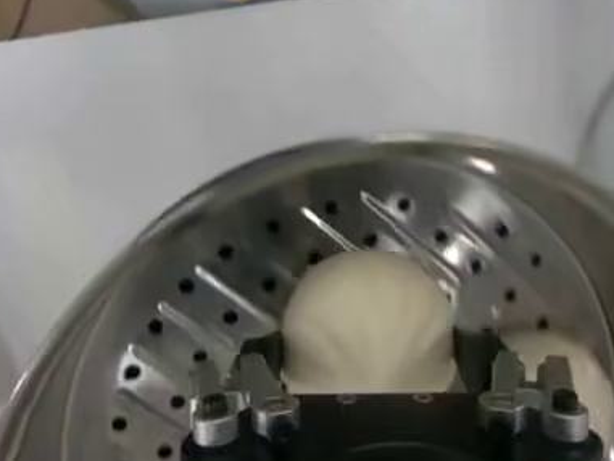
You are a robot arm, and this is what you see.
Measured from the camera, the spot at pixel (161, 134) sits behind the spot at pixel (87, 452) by 13.6 cm.
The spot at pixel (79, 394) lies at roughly 23.3 cm from the camera.
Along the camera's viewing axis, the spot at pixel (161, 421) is 24.6 cm out.
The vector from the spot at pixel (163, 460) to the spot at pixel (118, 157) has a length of 20.9 cm.
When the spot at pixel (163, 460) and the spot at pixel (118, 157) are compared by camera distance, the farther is the spot at pixel (118, 157).
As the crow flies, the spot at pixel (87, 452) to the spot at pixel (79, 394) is 2.8 cm.
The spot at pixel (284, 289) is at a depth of 24.5 cm.
